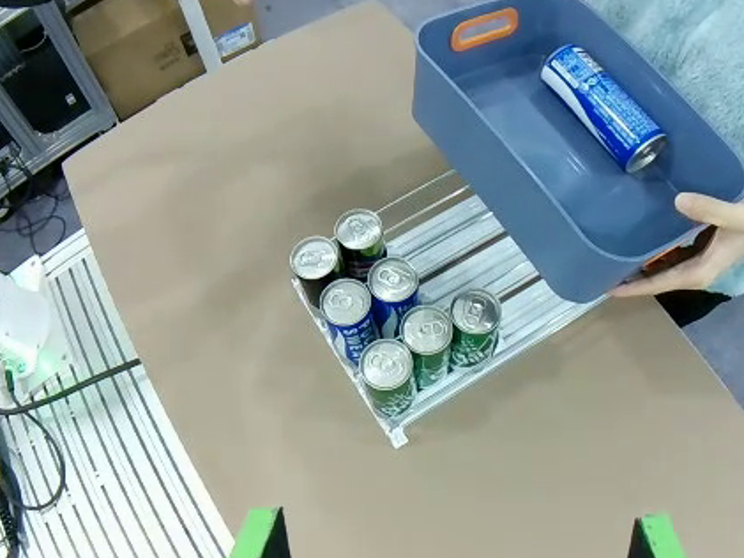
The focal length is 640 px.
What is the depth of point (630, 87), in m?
0.562
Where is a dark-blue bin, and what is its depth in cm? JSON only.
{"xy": [515, 166], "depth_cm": 48.8}
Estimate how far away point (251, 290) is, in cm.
78.8
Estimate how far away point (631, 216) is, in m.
0.569
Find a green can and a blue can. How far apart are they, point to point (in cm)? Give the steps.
Green can: at (476, 311), depth: about 62.9 cm
Blue can: at (347, 302), depth: about 62.8 cm
Gap in the image plane: about 12.8 cm
Depth gap = 62.9 - 62.8 = 0.1 cm
Total distance = sqrt(gap in the image plane^2 + depth gap^2) = sqrt(12.8^2 + 0.1^2) = 12.8 cm
